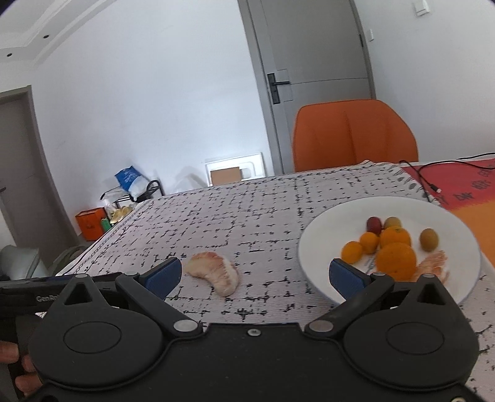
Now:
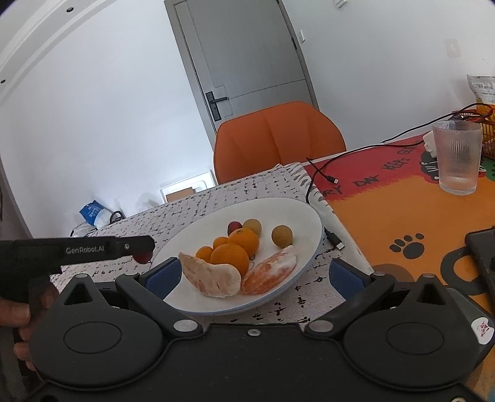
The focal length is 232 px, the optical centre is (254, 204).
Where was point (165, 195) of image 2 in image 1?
[210, 171]
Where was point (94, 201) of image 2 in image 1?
[131, 167]
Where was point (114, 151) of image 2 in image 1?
[161, 120]
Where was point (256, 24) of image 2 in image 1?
[324, 14]
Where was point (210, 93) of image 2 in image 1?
[272, 75]
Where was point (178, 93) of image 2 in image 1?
[238, 70]
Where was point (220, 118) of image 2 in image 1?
[279, 102]
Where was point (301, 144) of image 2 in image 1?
[377, 144]
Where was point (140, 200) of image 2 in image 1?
[182, 173]
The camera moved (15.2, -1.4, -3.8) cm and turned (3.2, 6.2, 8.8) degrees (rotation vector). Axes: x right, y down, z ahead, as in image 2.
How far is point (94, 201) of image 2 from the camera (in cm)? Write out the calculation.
Same point in image 1: (131, 167)
Lens distortion: too large to triangulate
Depth by eye ≈ 182.1 cm
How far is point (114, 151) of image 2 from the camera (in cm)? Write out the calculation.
Same point in image 1: (161, 120)
Lens distortion: too large to triangulate
Depth by eye ≈ 168.4 cm
